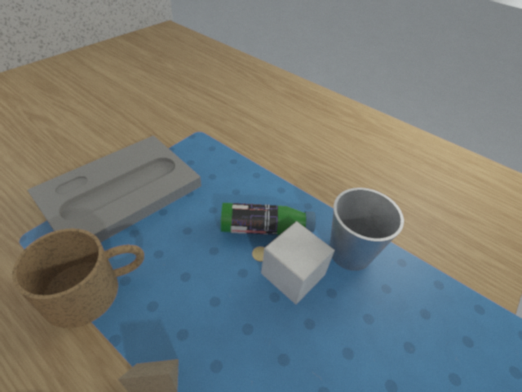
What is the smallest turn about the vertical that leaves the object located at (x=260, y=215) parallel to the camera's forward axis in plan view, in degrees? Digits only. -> 87
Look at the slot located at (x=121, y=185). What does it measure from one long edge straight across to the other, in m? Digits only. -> 0.045
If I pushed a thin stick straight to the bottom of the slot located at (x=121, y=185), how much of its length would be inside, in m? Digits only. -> 0.009
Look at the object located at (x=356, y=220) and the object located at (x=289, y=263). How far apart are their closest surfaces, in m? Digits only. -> 0.018
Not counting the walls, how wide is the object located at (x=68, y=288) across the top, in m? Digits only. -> 0.080
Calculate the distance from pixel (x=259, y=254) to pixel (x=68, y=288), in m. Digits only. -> 0.242
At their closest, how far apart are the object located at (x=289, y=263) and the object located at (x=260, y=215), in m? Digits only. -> 0.012
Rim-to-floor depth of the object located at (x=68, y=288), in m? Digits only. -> 0.067
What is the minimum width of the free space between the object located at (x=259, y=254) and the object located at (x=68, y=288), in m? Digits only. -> 0.141
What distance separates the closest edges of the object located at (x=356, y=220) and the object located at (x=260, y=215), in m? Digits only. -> 0.023
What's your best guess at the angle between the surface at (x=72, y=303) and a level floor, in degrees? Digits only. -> 90
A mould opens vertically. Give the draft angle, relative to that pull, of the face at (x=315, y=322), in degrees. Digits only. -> 90
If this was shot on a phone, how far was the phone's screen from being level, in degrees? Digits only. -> 43
